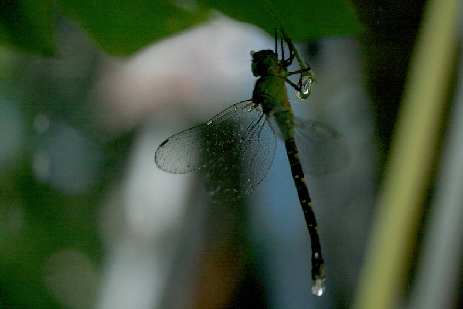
Depth reading at the dragonfly clinging to leaf at column 258, row 143?
A: 197 millimetres
B: 129 millimetres
C: 84 millimetres
=> B
More than 200 millimetres between the camera and the point at column 259, row 14?
A: Yes
B: No
=> B
Estimate depth: the point at column 44, row 12.
A: 501 millimetres
B: 115 millimetres
C: 240 millimetres
=> B
